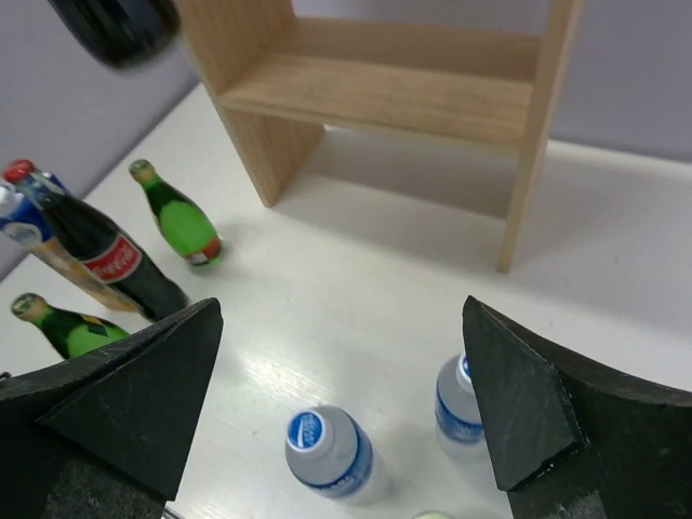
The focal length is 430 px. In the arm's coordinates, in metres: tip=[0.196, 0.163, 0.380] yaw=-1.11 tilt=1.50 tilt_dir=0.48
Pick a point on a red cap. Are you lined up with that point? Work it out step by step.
Red cap: pixel (20, 168)
Going straight down, the gripper lands at: (415, 476)
Offset right in the picture ~ -0.334 m
Offset up in the picture ~ 0.226 m
Picture right, in the arm's axes = (cos(yaw), sin(yaw)) = (cos(-1.11), sin(-1.11)) = (0.445, -0.896)
Picture up, in the arm's axes = (-sin(yaw), cos(yaw)) = (0.896, 0.445)
Move = offset right * picture right + offset up * picture up = -0.334 * (0.445, -0.896) + 0.226 * (0.896, 0.445) = (0.054, 0.400) m
New position = tip + move = (0.196, 0.163) + (0.054, 0.400) = (0.250, 0.563) m
Length of the move = sqrt(0.054**2 + 0.400**2) = 0.404 m
Lined up (within 0.02 m)? 0.404 >= 0.02, so no
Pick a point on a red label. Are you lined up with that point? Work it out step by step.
Red label: pixel (119, 262)
Going straight down, the gripper lands at: (415, 476)
Offset right in the picture ~ -0.319 m
Offset up in the picture ~ 0.210 m
Picture right, in the arm's axes = (cos(yaw), sin(yaw)) = (cos(-1.11), sin(-1.11)) = (0.445, -0.896)
Picture up, in the arm's axes = (-sin(yaw), cos(yaw)) = (0.896, 0.445)
Move = offset right * picture right + offset up * picture up = -0.319 * (0.445, -0.896) + 0.210 * (0.896, 0.445) = (0.046, 0.379) m
New position = tip + move = (0.196, 0.163) + (0.046, 0.379) = (0.242, 0.542) m
Length of the move = sqrt(0.046**2 + 0.379**2) = 0.382 m
Lined up (within 0.02 m)? 0.382 >= 0.02, so no
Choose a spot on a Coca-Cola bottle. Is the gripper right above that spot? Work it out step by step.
Coca-Cola bottle: pixel (94, 240)
Going straight down, the gripper lands at: (415, 476)
Offset right in the picture ~ -0.324 m
Offset up in the picture ~ 0.213 m
Picture right, in the arm's axes = (cos(yaw), sin(yaw)) = (cos(-1.11), sin(-1.11)) = (0.445, -0.896)
Picture up, in the arm's axes = (-sin(yaw), cos(yaw)) = (0.896, 0.445)
Move = offset right * picture right + offset up * picture up = -0.324 * (0.445, -0.896) + 0.213 * (0.896, 0.445) = (0.047, 0.385) m
New position = tip + move = (0.196, 0.163) + (0.047, 0.385) = (0.243, 0.548) m
Length of the move = sqrt(0.047**2 + 0.385**2) = 0.388 m
Lined up (within 0.02 m)? 0.388 >= 0.02, so no
